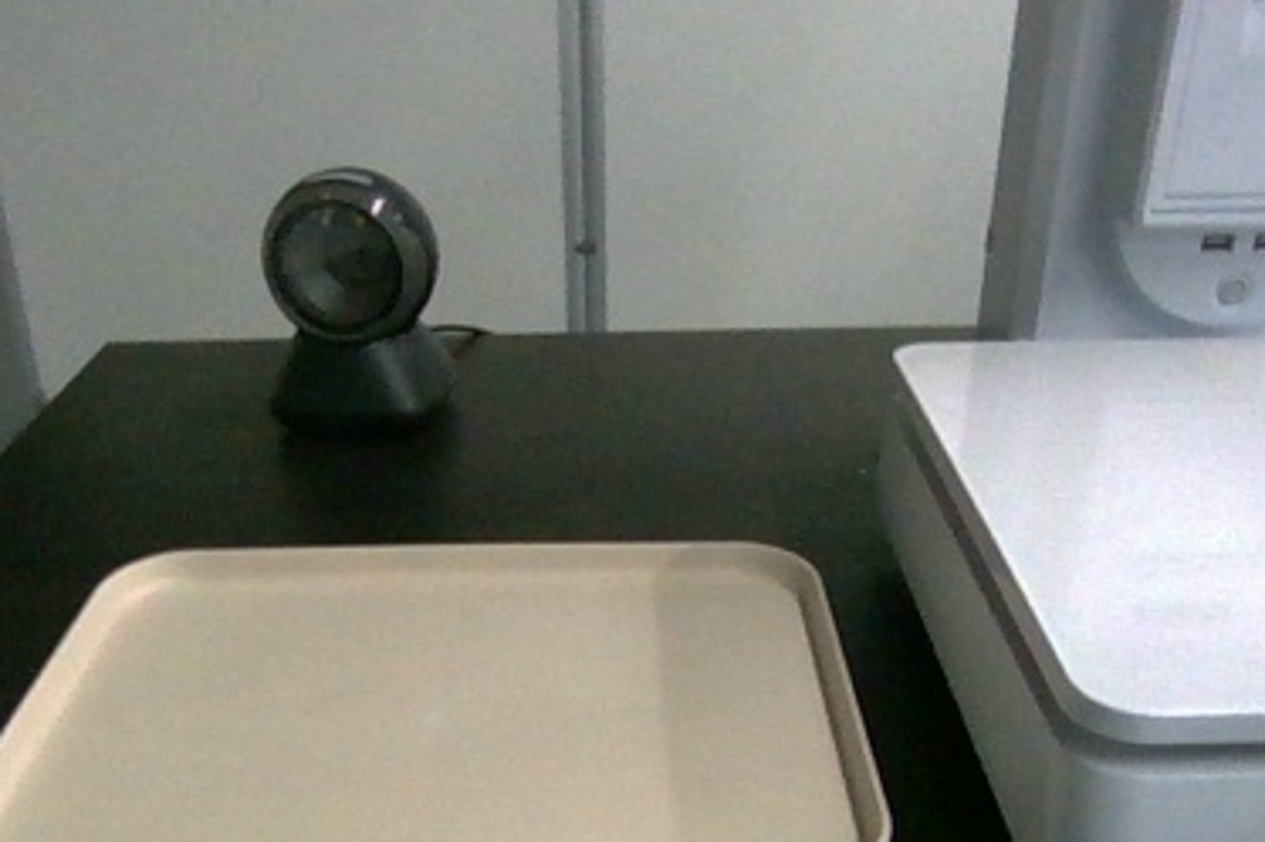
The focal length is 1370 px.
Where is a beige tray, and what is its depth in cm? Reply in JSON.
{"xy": [323, 725], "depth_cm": 50.0}
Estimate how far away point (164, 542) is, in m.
0.634
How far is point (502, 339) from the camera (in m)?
0.858
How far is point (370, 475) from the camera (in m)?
0.691
